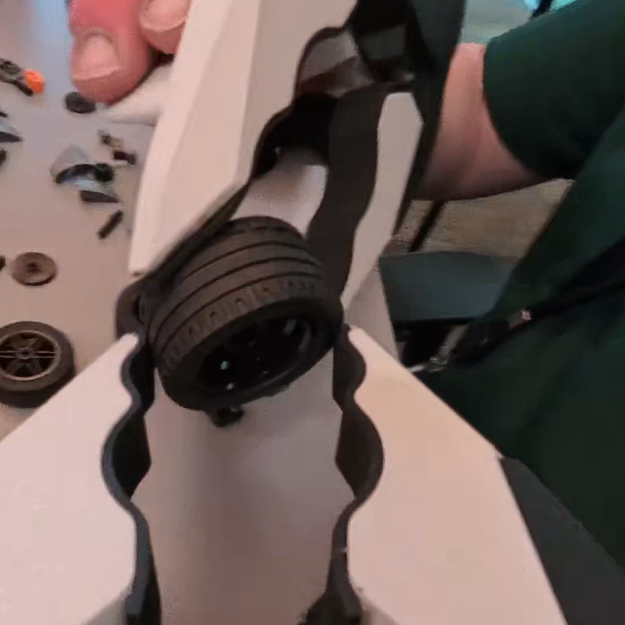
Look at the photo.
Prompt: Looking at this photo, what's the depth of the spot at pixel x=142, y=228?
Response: 11.7 centimetres

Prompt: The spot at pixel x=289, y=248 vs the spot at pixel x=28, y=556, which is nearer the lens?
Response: The spot at pixel x=28, y=556

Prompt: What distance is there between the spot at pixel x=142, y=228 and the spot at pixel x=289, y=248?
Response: 3.0 centimetres

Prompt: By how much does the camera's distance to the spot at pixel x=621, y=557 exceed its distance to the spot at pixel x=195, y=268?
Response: 19.9 centimetres

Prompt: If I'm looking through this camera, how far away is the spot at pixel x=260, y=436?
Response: 28.0 centimetres

